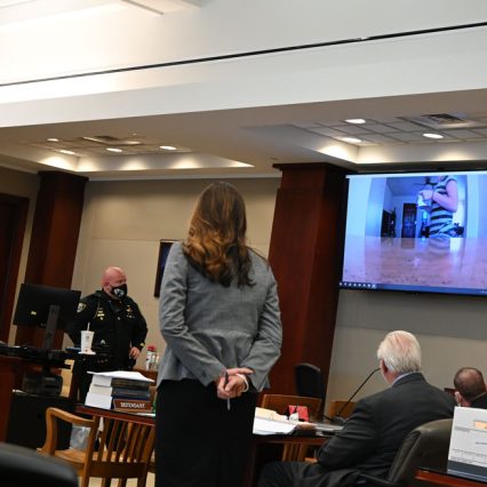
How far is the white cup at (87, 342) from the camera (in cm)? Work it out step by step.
Edge pixels: (87, 330), (86, 354)
True span ≈ 19.1 cm
Span in pixels = √((87 - 86)² + (354 - 330)²) = 24 px
Focal length ≈ 1060 px
Distance from the camera = focal length · true span / span in pixels = 1060 · 19.1 / 24 = 843.6 cm
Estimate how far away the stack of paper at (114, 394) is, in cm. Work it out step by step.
Edge pixels: (88, 390), (152, 394)
True span ≈ 31.3 cm
Span in pixels = √((152 - 88)² + (394 - 390)²) = 64 px
Distance from the camera = focal length · true span / span in pixels = 1060 · 31.3 / 64 = 518.4 cm
